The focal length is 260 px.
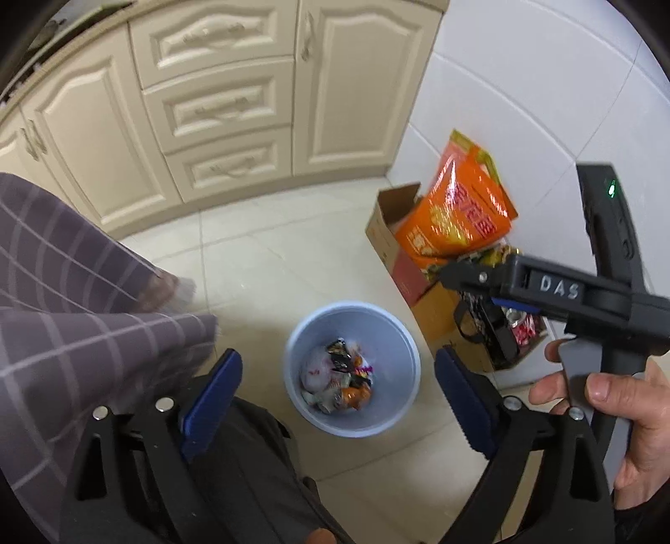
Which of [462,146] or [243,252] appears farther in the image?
[243,252]

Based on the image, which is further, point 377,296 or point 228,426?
point 377,296

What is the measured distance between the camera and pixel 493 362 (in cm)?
50.9

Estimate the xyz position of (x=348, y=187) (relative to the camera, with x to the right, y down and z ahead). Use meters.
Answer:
(0.046, -0.374, 0.997)

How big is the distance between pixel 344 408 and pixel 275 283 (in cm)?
41.6

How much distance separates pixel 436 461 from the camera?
1.891ft

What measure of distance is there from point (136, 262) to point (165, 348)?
12.3 cm

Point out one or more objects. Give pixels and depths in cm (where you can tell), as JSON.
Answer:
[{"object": "checked tablecloth", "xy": [63, 293]}, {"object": "pale blue bin", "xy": [396, 347], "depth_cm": 51.5}, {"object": "orange bag", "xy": [457, 214], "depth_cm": 61.3}]

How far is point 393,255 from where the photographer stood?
0.732 m

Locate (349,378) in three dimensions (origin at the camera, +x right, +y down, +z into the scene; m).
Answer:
(0.031, 0.248, 0.612)

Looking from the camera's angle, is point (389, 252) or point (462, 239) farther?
point (389, 252)

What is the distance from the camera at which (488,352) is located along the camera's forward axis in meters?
0.506

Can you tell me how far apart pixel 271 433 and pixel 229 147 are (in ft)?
2.478

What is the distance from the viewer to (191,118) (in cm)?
51.4

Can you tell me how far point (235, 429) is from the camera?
18.2cm

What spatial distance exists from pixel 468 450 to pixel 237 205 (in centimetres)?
116.6

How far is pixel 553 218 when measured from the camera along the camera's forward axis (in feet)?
1.363

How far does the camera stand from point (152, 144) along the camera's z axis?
0.520 meters
